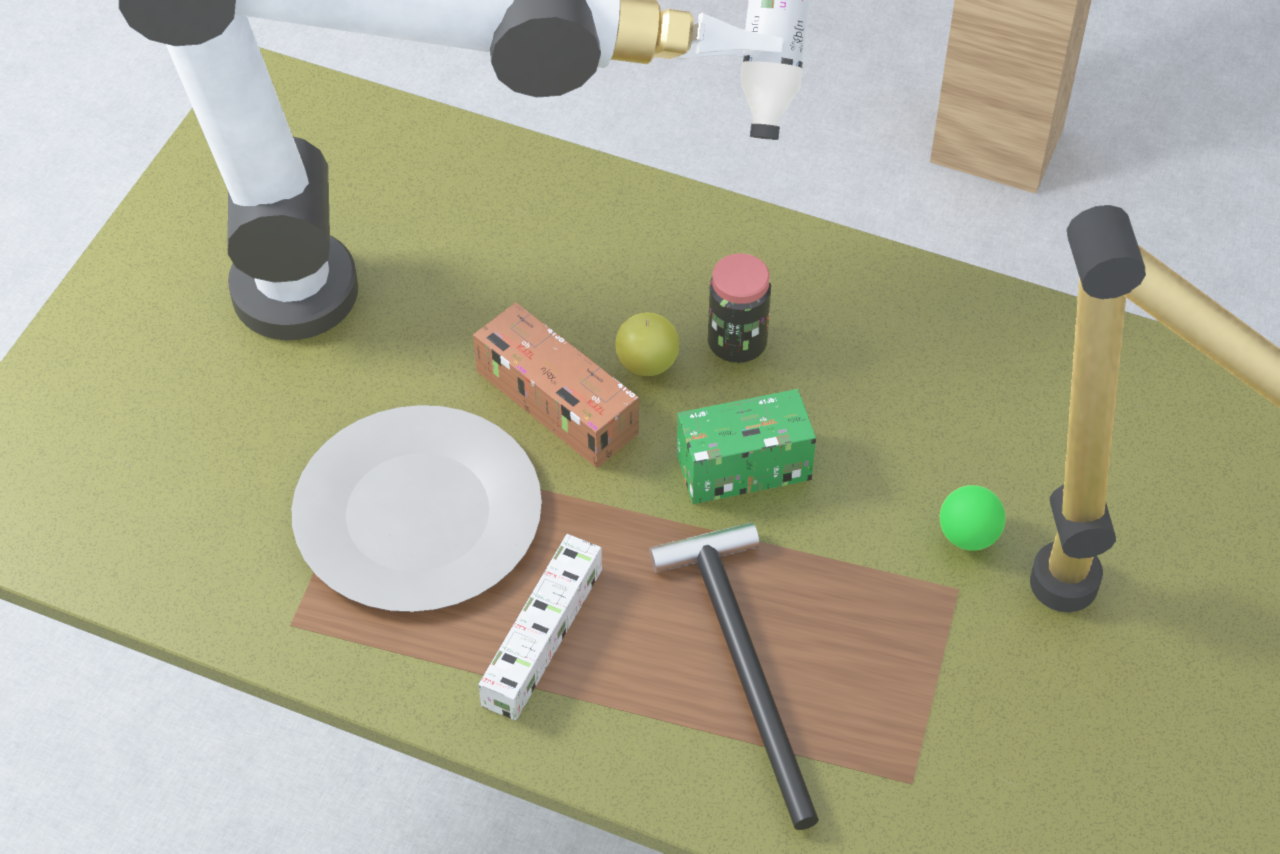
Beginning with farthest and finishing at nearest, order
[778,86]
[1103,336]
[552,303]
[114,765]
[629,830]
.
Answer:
[114,765], [552,303], [778,86], [629,830], [1103,336]

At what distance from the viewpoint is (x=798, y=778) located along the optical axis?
6.771 feet

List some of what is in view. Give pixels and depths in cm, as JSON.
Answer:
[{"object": "plate", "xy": [416, 508], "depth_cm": 227.3}]

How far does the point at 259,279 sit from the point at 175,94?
1.61m

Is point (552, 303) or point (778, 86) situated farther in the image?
point (552, 303)

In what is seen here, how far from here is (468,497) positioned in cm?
228.1

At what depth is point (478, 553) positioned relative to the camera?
2.24 m

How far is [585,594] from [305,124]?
0.75 meters

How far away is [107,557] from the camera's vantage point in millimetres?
2244

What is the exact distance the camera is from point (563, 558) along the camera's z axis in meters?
2.19

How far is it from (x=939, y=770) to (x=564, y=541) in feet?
1.43

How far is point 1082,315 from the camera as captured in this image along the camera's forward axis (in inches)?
72.81

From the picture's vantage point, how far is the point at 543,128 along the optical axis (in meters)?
3.79

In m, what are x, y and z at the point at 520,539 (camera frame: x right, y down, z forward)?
(-0.123, 0.116, 2.238)

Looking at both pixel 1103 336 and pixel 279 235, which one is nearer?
pixel 1103 336

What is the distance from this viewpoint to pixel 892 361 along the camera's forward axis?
7.855 ft

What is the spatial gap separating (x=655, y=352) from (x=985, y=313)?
38.5 cm

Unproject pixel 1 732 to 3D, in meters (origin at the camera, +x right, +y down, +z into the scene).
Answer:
(-0.904, 0.433, 3.084)
